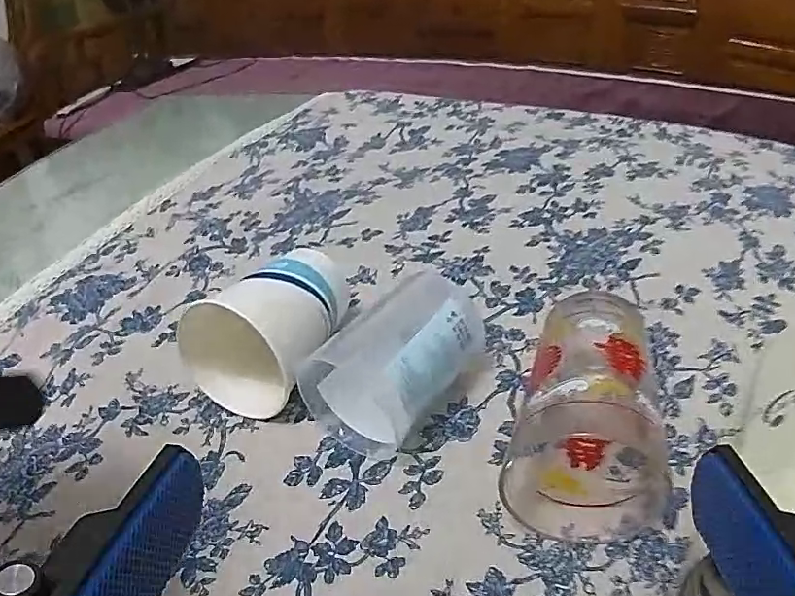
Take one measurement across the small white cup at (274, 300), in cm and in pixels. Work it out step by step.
Real span ~ 10.0 cm
Endpoints: (208, 396), (310, 249)
Span in the image = sqrt((310 - 208)**2 + (396 - 249)**2) = 179 px
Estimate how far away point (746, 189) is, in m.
0.472
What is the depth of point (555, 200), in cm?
47.0
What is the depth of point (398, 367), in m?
0.257
